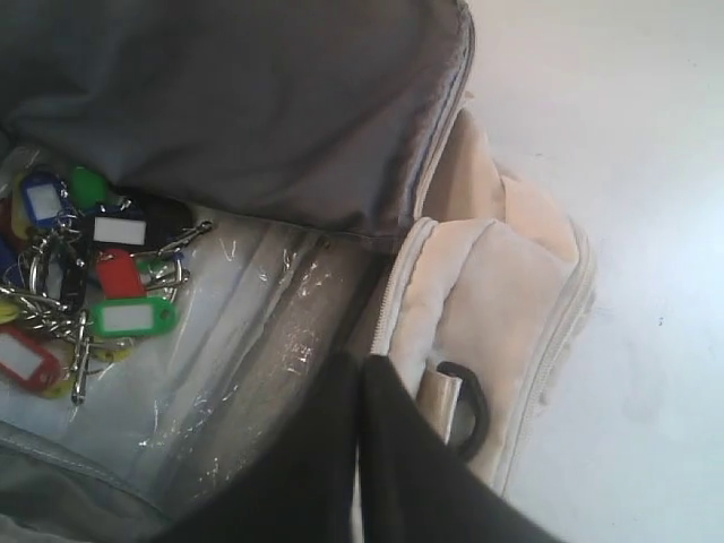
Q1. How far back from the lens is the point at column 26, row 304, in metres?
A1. 0.301 meters

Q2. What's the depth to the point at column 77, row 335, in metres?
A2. 0.308 meters

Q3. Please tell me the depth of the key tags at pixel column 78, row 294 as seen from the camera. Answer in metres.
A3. 0.308 meters

